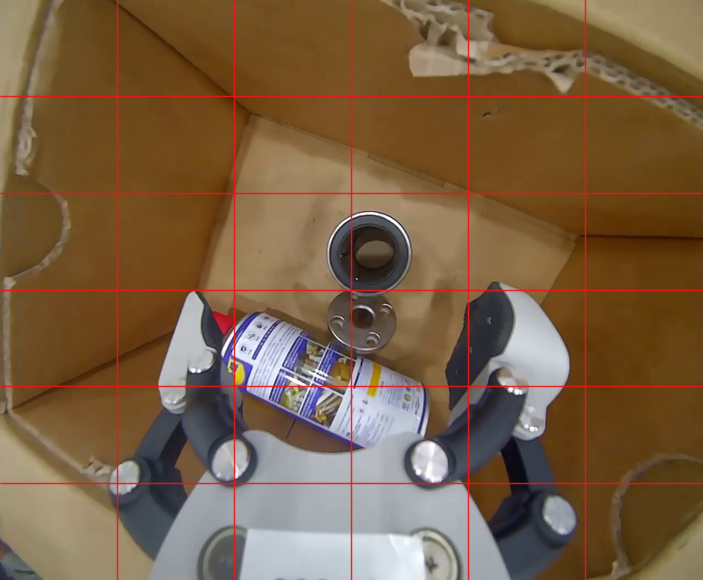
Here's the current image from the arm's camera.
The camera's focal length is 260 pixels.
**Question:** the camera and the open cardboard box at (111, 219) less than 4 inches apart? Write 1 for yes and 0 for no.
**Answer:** 0

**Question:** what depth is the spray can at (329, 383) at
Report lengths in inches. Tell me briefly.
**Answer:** I'd say 7.4 inches.

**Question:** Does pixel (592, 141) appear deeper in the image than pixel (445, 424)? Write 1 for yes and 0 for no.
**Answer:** 0

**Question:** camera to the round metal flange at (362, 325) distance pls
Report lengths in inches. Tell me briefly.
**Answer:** Its depth is about 8.2 inches.

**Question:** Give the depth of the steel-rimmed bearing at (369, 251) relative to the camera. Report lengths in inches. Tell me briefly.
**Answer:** The depth is 8.3 inches.

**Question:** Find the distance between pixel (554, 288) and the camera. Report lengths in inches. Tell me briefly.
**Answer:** I'd say 7.7 inches.

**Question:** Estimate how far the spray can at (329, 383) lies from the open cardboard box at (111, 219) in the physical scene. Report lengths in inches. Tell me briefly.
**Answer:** Just about 6.8 inches.

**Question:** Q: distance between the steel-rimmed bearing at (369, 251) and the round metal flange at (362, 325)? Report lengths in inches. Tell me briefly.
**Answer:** It comes to 2.3 inches.

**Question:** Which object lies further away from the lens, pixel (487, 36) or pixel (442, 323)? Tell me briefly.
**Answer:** It's pixel (442, 323).

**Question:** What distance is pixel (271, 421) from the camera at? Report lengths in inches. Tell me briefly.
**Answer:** Depth: 8.0 inches.

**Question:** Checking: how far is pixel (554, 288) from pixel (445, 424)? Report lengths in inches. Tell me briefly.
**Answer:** That's roughly 6.0 inches.

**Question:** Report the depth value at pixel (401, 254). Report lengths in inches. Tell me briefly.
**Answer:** It's 6.1 inches away.

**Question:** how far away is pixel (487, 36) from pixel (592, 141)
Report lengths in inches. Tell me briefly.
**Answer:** 2.2 inches

